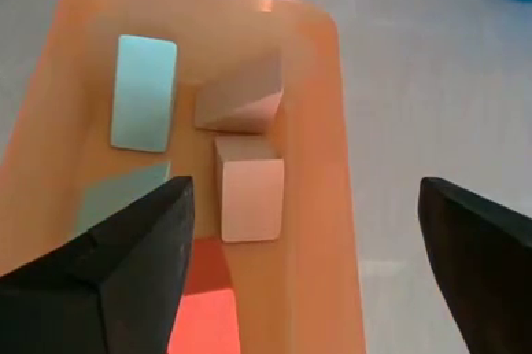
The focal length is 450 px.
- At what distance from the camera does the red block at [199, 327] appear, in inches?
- 7.0 in
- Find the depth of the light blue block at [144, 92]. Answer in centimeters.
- 22.8 cm
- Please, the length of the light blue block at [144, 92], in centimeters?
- 5.8 cm
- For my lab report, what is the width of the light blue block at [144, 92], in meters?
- 0.030 m
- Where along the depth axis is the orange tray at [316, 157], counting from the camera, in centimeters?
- 20.7 cm
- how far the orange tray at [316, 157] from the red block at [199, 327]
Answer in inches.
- 3.5 in
